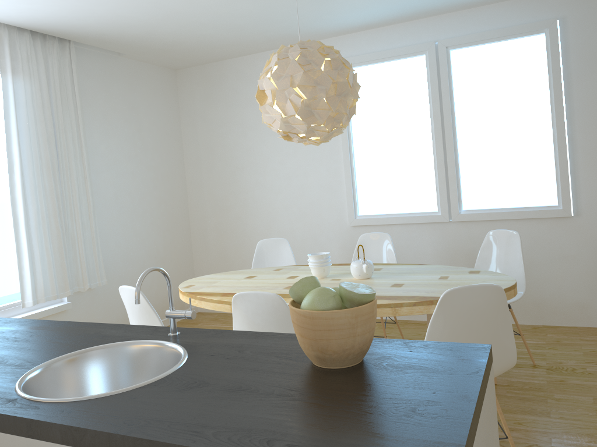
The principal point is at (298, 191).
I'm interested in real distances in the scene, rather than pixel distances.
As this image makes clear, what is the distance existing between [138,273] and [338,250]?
194 centimetres

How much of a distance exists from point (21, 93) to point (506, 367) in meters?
3.73

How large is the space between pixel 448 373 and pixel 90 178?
3992mm

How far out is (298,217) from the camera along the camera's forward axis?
17.0ft

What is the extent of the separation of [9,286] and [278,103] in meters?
2.55

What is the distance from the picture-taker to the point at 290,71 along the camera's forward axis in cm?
291

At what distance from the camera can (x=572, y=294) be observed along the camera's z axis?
4174 millimetres

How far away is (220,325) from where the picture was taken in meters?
5.14

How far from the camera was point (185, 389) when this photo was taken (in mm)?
1104

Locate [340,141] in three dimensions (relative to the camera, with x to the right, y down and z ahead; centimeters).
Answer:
(40, -48, 494)

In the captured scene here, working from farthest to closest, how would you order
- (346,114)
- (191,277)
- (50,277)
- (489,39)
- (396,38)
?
(191,277) > (396,38) > (489,39) > (50,277) > (346,114)

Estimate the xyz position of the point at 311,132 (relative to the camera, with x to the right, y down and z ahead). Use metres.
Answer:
(0.07, -0.35, 3.04)

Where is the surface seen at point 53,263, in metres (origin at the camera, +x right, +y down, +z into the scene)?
(-1.89, 0.56, 3.99)

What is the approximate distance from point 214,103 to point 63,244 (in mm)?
2200

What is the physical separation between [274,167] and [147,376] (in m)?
3.88

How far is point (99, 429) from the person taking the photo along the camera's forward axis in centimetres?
95

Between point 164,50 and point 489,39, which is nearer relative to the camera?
point 489,39

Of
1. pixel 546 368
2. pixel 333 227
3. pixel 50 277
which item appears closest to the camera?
pixel 546 368

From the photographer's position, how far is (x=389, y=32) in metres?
4.68

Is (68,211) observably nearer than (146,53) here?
Yes

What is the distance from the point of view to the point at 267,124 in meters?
3.13

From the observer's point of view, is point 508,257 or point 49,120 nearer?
point 508,257

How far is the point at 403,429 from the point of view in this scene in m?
0.85
